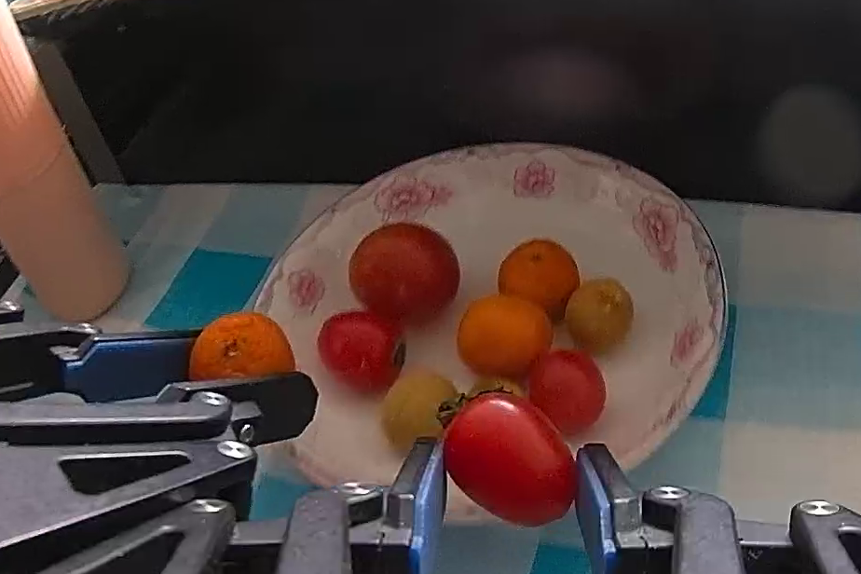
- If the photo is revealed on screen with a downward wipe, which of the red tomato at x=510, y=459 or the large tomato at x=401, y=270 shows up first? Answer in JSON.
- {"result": "the large tomato"}
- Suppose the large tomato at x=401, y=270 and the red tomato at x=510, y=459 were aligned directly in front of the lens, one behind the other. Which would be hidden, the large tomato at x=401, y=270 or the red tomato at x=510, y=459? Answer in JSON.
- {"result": "the large tomato"}
